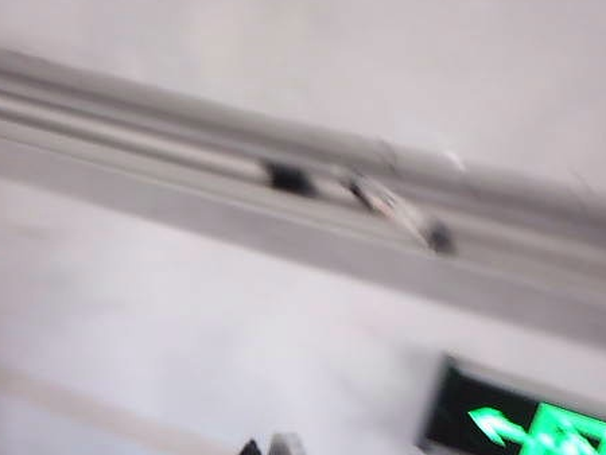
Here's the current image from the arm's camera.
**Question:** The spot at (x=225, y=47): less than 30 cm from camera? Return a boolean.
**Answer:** false

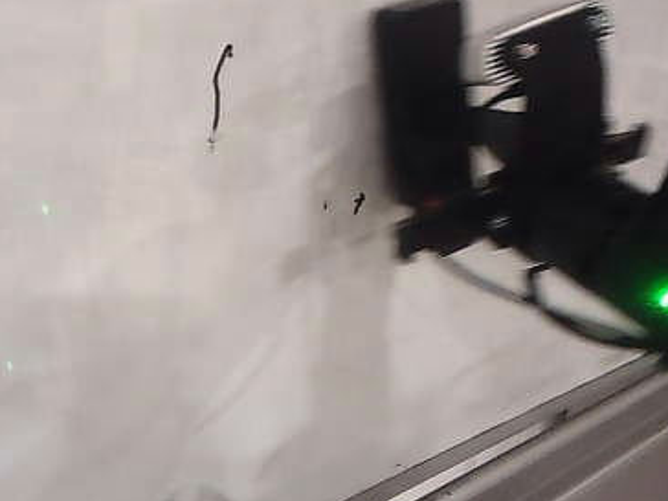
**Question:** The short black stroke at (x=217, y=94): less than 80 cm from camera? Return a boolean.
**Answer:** true

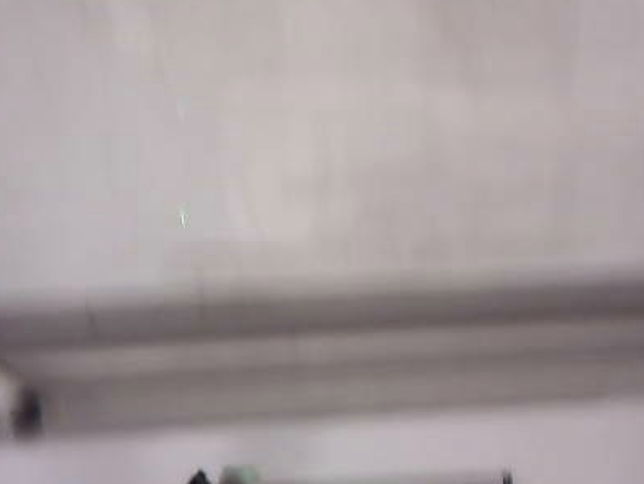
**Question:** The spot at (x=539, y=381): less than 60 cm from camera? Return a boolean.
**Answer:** true

